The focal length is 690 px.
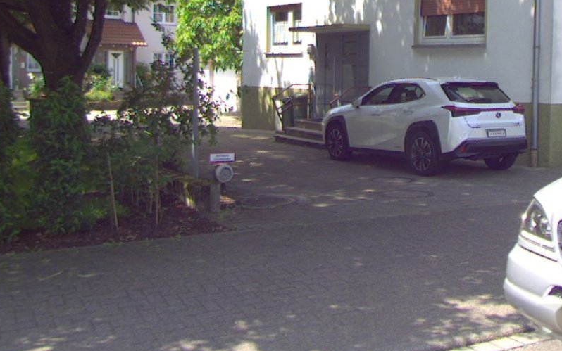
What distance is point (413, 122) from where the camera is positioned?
10.9 metres

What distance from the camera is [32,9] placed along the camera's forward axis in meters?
10.4

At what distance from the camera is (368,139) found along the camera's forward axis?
11831 mm

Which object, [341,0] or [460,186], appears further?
[341,0]

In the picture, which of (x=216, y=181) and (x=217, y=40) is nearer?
(x=216, y=181)

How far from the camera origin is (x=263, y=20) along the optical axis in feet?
66.6

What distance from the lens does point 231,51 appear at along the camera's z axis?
26.5m

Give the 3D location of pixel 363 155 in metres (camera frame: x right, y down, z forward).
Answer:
(1.52, -0.34, 12.58)

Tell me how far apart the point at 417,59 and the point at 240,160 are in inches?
174

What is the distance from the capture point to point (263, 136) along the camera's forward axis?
54.7ft

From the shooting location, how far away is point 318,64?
55.6 feet

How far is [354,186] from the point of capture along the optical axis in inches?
354

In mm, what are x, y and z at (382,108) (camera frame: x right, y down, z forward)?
(1705, -1066, 11459)

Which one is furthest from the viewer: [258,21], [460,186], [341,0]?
[258,21]

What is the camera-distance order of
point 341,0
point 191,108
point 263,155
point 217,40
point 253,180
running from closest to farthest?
point 191,108, point 253,180, point 263,155, point 341,0, point 217,40

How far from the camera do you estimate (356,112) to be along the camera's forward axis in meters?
12.1

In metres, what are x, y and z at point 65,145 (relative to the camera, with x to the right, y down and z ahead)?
(-1.86, -0.27, 6.30)

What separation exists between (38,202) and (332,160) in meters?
6.39

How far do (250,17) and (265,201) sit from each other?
1390cm

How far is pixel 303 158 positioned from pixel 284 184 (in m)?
3.05

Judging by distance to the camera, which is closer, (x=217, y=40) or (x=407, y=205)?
(x=407, y=205)

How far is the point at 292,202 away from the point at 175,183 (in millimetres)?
1348

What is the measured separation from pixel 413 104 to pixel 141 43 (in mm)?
32465
